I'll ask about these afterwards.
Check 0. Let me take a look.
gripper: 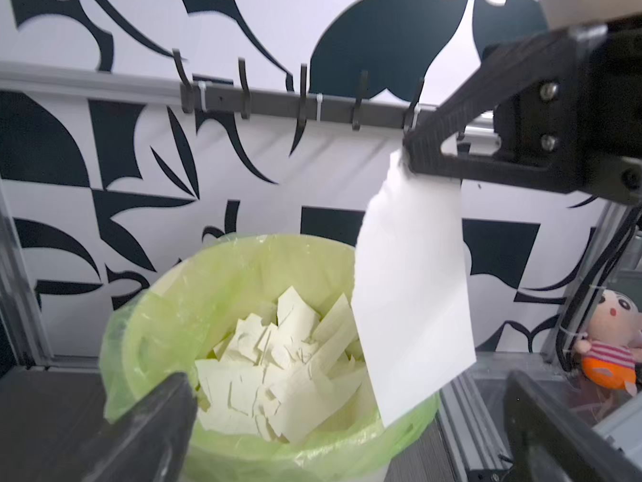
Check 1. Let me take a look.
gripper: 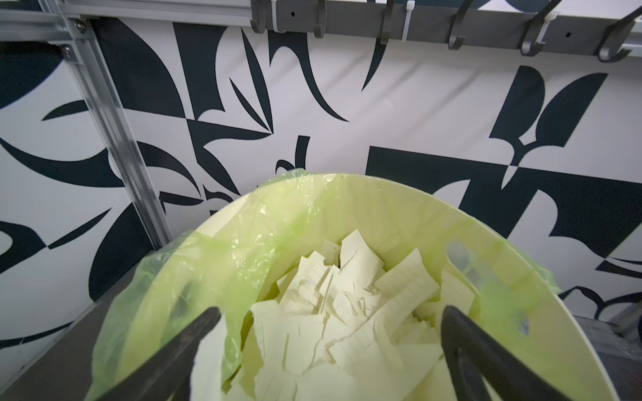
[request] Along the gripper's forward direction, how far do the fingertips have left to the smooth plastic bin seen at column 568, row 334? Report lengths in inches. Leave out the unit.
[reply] 0.9
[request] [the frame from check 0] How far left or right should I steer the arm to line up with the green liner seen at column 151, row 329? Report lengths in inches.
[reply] left by 6.4
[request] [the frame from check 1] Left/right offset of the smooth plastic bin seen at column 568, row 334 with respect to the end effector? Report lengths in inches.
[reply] right by 5.8
